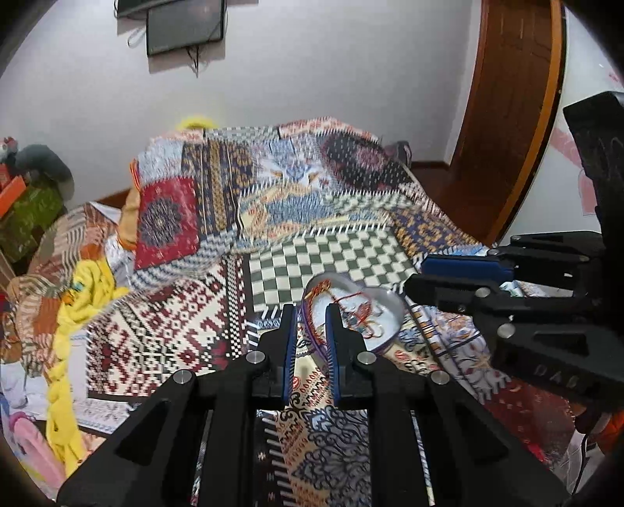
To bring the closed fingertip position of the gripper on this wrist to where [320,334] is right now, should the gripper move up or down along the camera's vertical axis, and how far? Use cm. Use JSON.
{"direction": "down", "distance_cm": 3.7}

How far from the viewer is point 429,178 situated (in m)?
1.826

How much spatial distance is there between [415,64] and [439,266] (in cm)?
181.9

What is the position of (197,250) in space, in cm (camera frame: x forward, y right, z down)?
(43.3, -22.7, -0.2)

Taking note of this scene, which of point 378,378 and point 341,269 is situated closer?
point 378,378

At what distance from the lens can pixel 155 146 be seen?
0.482 metres

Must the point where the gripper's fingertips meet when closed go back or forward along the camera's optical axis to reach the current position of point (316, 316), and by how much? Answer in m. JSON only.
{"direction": "forward", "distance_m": 0.087}

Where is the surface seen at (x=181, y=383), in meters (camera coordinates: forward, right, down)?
(0.060, -0.042, 0.043)

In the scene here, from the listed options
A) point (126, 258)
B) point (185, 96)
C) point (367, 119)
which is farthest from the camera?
point (367, 119)

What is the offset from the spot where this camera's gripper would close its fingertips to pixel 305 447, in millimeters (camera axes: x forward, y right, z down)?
(14, -5, 123)

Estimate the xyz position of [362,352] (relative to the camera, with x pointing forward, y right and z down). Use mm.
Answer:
(82, 18, 37)

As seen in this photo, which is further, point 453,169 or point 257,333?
point 453,169

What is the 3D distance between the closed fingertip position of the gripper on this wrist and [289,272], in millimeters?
144

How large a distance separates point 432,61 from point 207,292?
200.3 cm

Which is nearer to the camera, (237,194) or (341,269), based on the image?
(341,269)

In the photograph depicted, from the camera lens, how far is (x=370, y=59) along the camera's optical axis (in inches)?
44.06

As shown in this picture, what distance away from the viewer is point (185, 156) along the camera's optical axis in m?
0.490

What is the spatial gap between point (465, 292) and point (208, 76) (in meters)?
1.398

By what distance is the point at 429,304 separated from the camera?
12.0 centimetres

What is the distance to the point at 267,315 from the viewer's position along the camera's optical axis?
0.782 feet

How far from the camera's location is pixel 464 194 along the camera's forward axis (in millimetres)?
1715

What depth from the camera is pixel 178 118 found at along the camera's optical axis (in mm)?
1018

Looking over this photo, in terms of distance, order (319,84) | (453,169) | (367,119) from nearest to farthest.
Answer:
(319,84), (367,119), (453,169)

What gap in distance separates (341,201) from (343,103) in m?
1.230

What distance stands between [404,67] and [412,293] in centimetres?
177.8

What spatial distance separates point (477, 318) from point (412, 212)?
0.348 meters

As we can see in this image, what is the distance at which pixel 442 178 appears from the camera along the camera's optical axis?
1.849m
